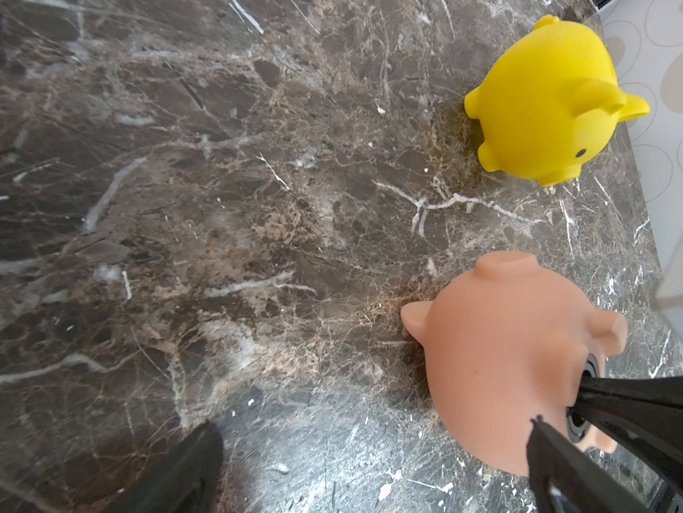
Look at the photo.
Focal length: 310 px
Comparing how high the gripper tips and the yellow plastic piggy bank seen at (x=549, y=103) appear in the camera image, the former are lower.
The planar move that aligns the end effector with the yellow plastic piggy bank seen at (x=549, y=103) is 13.5 cm right and 8.6 cm up.
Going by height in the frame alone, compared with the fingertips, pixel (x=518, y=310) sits higher.
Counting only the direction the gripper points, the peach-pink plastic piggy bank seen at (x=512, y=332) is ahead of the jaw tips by 6.3 cm.
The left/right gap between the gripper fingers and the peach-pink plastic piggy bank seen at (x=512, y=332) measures 7.1 cm right.
